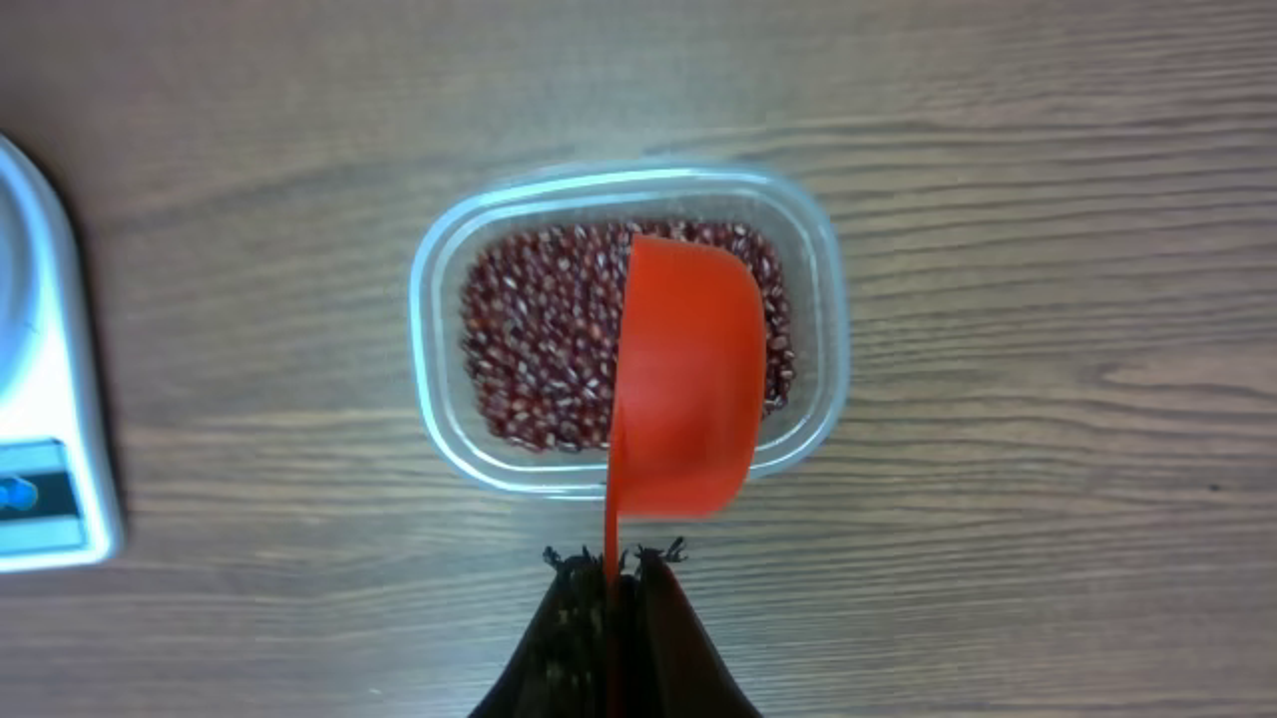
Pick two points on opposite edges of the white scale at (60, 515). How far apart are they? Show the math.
Actual size: about 16.7 cm
Opposite edges: (60, 208), (60, 565)
Size in the image = 565 - 208 = 357 px
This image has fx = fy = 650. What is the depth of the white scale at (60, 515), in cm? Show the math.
Depth = focal length * actual size / size in the image = 650 * 16.7 / 357 = 30.4 cm
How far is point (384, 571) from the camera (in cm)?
31.5
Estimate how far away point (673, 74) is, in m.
0.299
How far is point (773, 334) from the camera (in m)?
0.269
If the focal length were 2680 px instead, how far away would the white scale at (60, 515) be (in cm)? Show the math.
Depth = focal length * actual size / size in the image = 2680 * 16.7 / 357 = 125.4 cm
